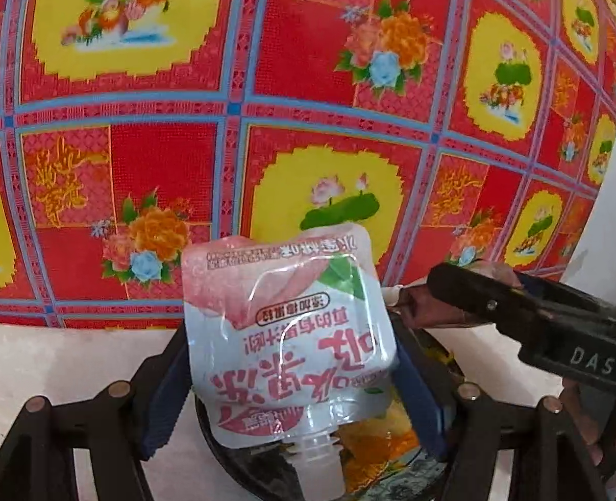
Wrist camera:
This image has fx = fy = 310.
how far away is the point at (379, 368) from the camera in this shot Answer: 0.097 meters from the camera.
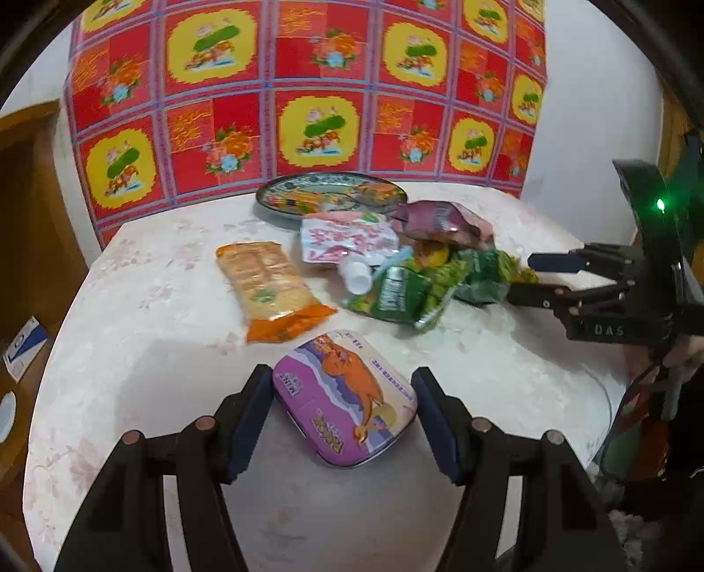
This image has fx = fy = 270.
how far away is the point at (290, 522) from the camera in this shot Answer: 0.078 meters from the camera.
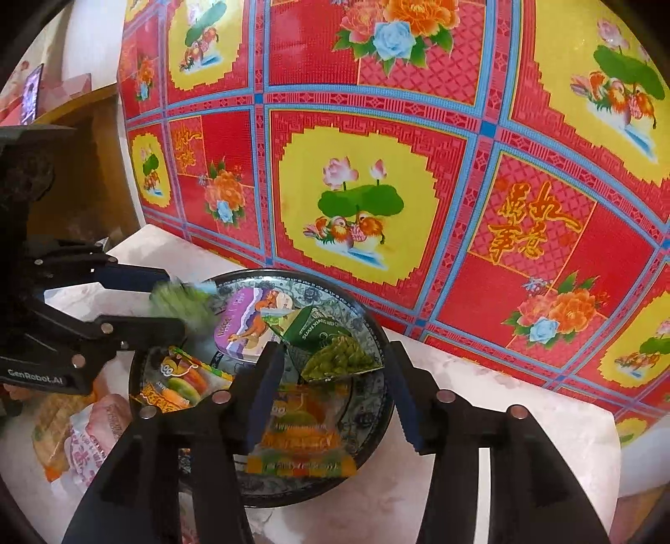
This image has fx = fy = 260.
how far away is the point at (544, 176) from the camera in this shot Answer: 0.092 meters from the camera.
